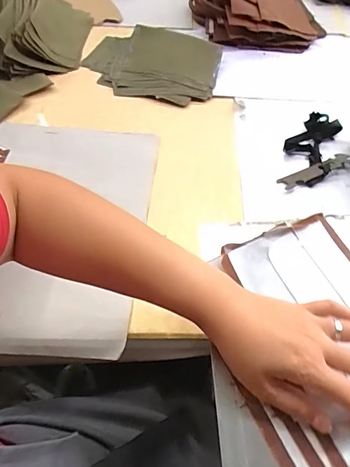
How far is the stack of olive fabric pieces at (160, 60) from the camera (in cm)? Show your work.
Edges: (82, 59), (216, 82)
True size ≈ 27.0 cm
Size in pixels = √((216 − 82)² + (82 − 59)²) = 136 px
Focal length ≈ 370 px
Depth = focal length × true size / size in pixels = 370 × 27.0 / 136 = 73.5 cm
